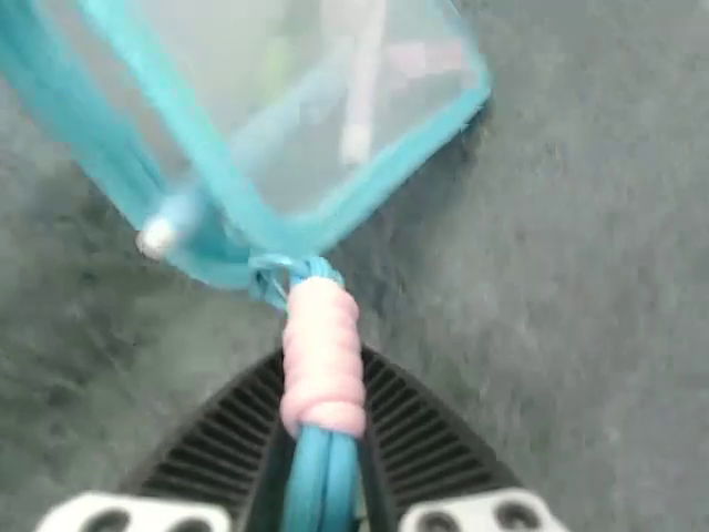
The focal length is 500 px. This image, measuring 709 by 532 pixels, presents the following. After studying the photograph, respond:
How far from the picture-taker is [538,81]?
29.0cm

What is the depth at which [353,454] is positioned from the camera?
0.097 metres

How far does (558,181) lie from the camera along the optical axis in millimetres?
278

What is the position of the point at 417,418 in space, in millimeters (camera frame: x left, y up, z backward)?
(-10, -30, -99)

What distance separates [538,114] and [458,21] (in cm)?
7.0

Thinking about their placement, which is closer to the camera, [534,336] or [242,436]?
[242,436]

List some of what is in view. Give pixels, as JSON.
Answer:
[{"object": "zip cord", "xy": [321, 356]}]

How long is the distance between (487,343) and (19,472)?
204 mm

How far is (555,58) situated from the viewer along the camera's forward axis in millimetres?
297

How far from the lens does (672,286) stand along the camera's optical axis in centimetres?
27.9

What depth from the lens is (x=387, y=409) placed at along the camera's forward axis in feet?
0.340

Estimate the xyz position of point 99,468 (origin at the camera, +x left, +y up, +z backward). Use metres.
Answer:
(0.103, -0.078, -0.194)

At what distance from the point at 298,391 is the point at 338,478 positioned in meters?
0.018

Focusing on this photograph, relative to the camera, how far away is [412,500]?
0.082 m

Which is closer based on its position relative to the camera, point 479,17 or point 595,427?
point 595,427

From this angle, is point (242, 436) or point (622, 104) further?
point (622, 104)

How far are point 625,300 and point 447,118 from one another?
0.139 m

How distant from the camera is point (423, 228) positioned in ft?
0.825
